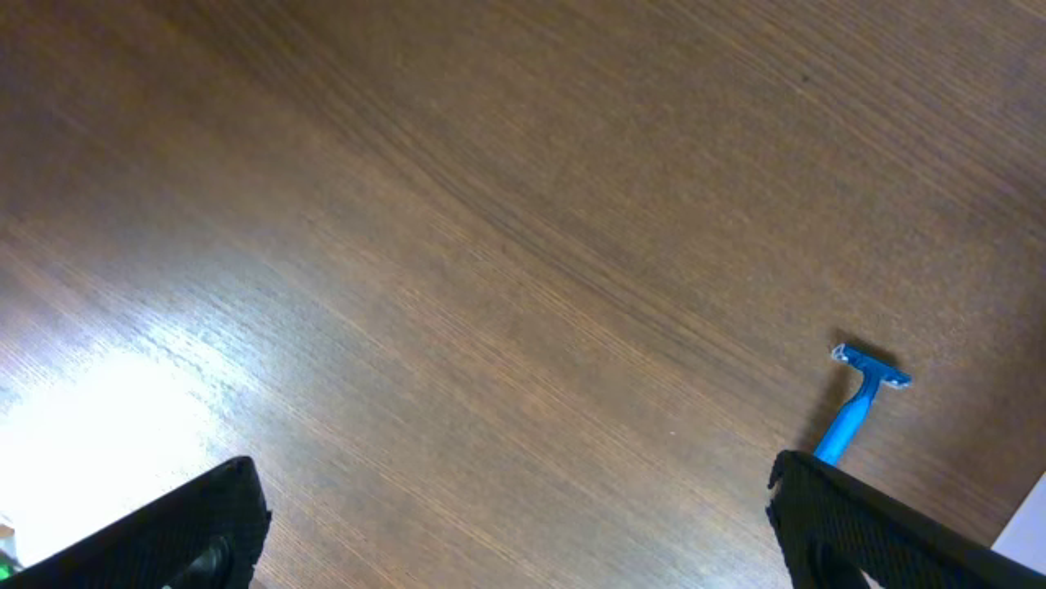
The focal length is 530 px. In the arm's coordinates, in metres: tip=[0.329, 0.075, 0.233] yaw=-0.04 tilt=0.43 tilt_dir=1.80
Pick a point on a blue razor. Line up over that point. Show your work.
Blue razor: at (880, 373)
Spot straight below the gripper: (568, 334)
Gap right in the picture ≈ 0.183 m
Gap up in the picture ≈ -0.018 m
Picture right, in the arm's axes = (cos(yaw), sin(yaw)) = (cos(-0.04), sin(-0.04)) = (0.999, -0.040)
Picture up, in the arm's axes = (-sin(yaw), cos(yaw)) = (0.040, 0.999)
Move = gap right × picture right + gap up × picture up = 0.183 × (0.999, -0.040) + (-0.018) × (0.040, 0.999) = (0.182, -0.025) m
Goal = tip + move = (0.329, 0.075) + (0.182, -0.025) = (0.511, 0.050) m
Length of the move = √(0.182² + (-0.025)²) = 0.184 m
Lined up already (within 0.02 m)? 0.184 ≥ 0.02, so no
